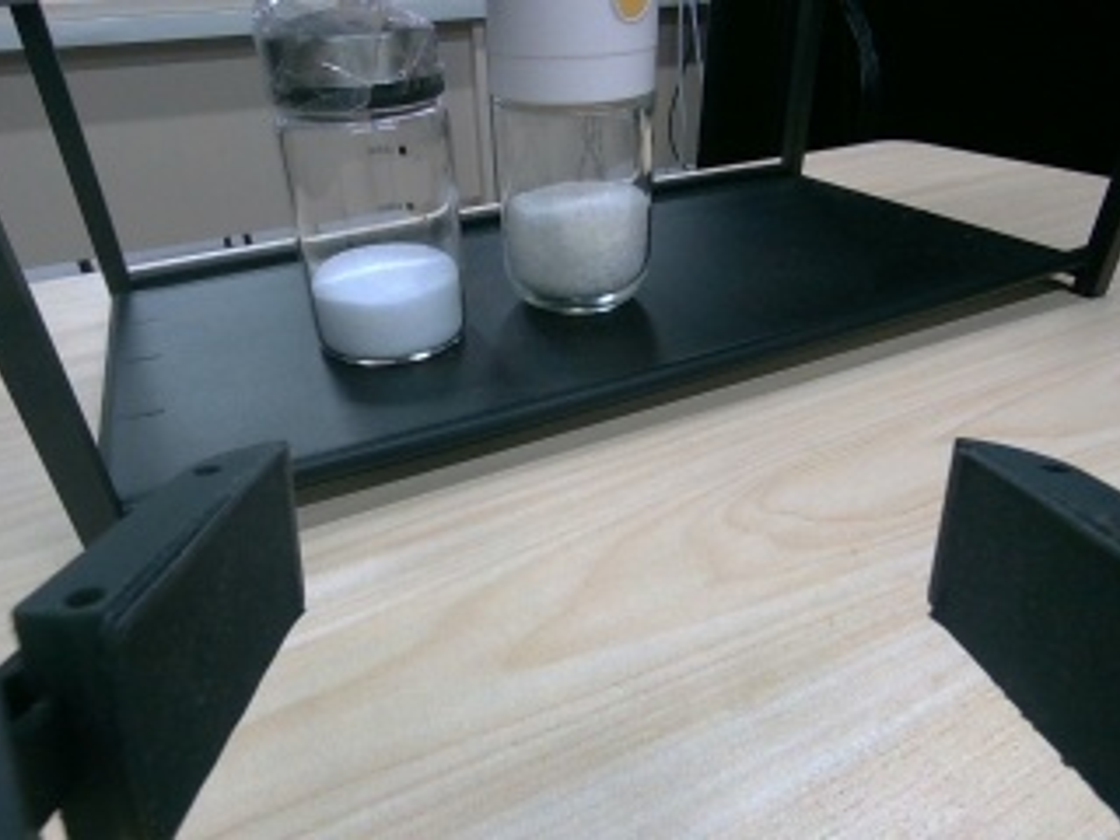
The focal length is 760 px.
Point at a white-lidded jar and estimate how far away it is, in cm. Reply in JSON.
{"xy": [572, 47], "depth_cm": 24.3}
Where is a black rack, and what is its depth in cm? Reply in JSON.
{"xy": [796, 260], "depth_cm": 35.1}
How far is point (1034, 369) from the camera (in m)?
0.275
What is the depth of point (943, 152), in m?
0.584
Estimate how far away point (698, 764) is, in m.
0.145
